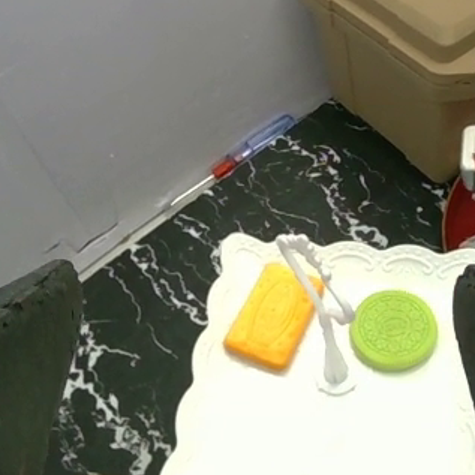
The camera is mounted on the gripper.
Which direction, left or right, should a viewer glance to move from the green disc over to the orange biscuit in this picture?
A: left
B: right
A
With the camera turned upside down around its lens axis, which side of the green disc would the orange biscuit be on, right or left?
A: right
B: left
A
